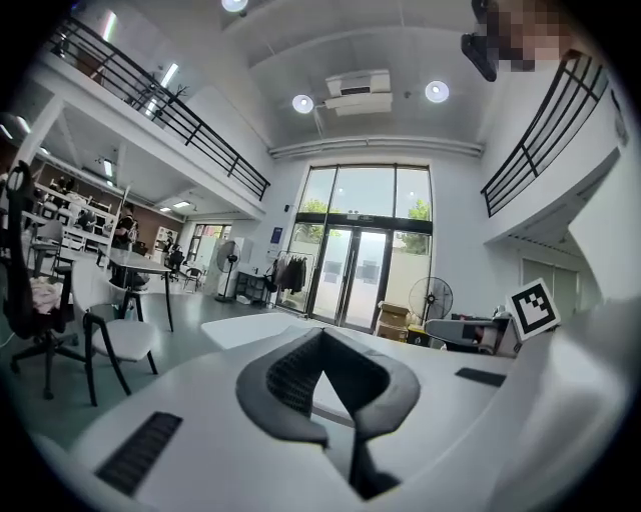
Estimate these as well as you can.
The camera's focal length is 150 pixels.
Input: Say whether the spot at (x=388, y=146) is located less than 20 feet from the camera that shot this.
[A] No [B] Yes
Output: B
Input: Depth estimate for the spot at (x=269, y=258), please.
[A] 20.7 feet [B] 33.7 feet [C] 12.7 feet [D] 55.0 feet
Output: C
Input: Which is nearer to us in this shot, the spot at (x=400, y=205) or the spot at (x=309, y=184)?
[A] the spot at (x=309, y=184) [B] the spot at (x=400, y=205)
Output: B
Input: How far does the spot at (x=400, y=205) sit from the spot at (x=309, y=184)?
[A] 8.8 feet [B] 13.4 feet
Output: A
